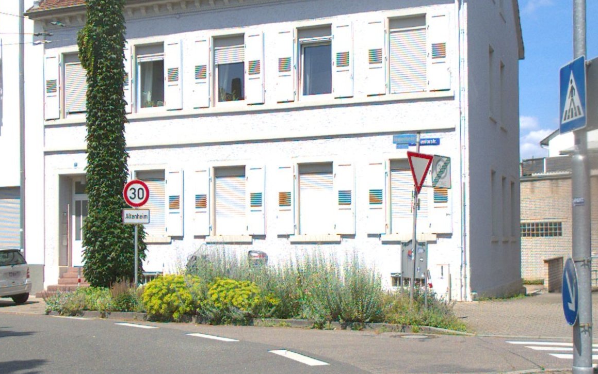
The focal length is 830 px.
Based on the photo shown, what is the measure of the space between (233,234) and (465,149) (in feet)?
22.4

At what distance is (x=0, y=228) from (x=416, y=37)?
46.8 ft

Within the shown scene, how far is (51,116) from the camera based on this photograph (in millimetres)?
25653

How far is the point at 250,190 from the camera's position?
2341 cm

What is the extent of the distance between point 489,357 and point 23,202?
62.0 ft

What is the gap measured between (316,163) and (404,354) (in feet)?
40.9

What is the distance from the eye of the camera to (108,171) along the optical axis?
1914 centimetres

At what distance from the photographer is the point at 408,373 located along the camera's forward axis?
355 inches

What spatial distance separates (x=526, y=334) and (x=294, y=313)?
4.18m

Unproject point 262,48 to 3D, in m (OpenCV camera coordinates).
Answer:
(-1.02, -3.70, 23.54)

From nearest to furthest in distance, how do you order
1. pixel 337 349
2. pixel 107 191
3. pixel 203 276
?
pixel 337 349, pixel 203 276, pixel 107 191

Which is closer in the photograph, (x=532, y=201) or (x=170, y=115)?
(x=170, y=115)

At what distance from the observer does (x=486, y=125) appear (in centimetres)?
2441

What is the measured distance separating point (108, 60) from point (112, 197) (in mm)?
3053

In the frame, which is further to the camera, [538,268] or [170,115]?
[538,268]

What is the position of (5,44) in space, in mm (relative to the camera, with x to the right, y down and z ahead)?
(-9395, -4361, 26424)

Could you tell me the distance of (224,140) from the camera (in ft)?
78.1

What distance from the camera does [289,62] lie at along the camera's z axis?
917 inches

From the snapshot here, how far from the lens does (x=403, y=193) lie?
876 inches

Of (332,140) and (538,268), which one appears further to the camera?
(538,268)

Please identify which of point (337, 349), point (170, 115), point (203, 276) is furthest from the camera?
point (170, 115)

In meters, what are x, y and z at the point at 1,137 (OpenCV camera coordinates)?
(-9.56, -1.52, 26.34)

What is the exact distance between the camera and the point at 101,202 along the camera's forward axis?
19150mm
